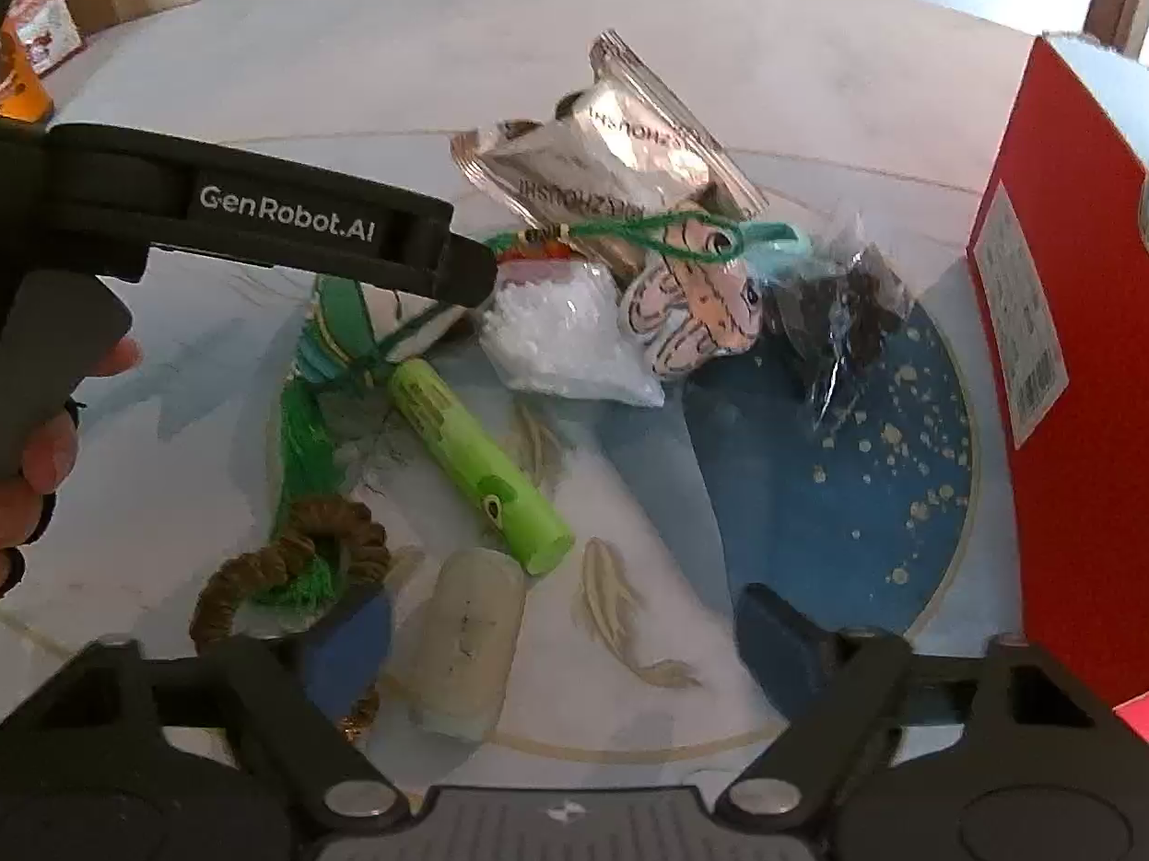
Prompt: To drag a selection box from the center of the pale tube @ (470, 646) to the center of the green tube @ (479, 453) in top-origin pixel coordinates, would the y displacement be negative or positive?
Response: negative

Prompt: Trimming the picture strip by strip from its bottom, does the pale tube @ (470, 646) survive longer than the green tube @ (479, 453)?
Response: no

